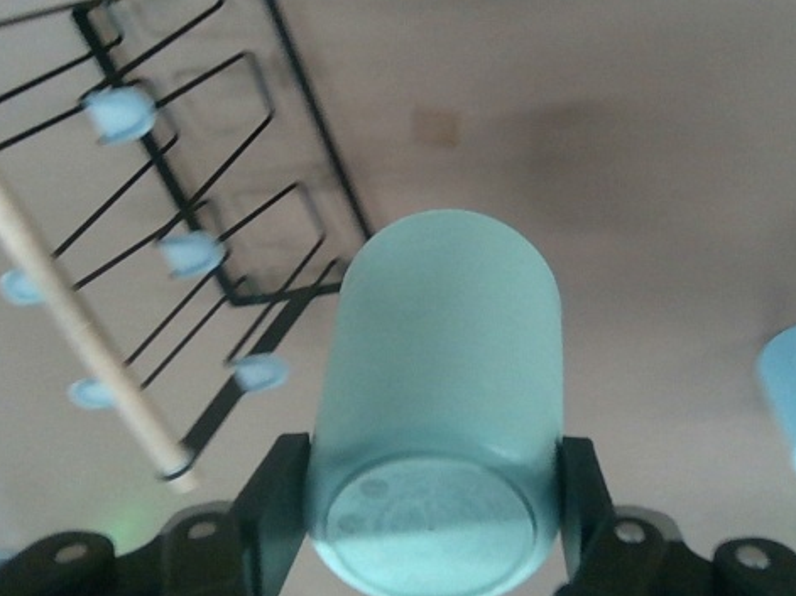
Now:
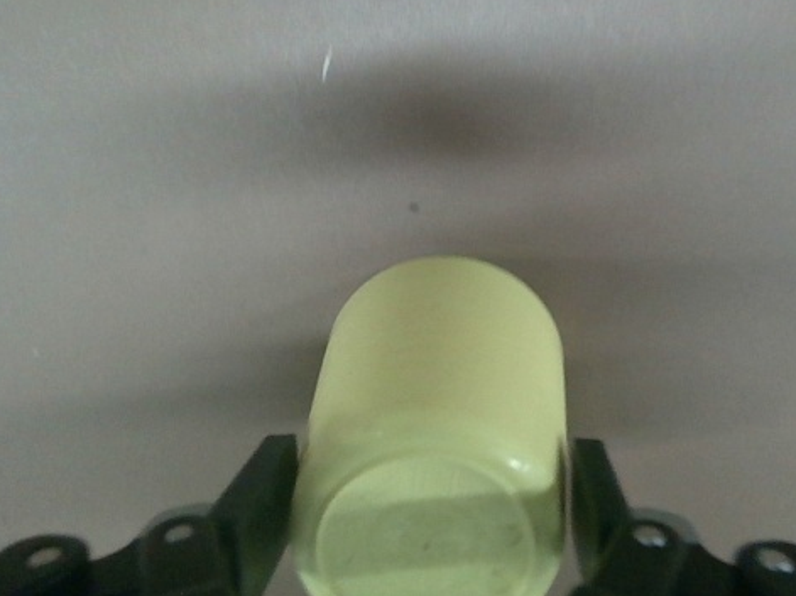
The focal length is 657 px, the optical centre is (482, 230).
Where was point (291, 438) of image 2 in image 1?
on the gripper
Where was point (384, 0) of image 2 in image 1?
out of view
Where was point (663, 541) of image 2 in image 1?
on the gripper
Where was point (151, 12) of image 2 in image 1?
out of view
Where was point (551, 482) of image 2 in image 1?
moved
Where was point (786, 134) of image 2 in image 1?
out of view
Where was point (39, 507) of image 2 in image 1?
out of view
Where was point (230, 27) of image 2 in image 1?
out of view
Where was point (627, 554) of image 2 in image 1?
on the gripper
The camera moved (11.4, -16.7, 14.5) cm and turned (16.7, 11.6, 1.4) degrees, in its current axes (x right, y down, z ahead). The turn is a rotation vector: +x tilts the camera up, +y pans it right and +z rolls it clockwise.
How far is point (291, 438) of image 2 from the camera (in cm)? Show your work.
In image 1: it moves with the camera, so can't triangulate
Estimated depth: about 15.6 cm
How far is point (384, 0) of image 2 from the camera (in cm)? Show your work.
In image 1: out of view, so can't triangulate
Estimated depth: about 18.6 cm
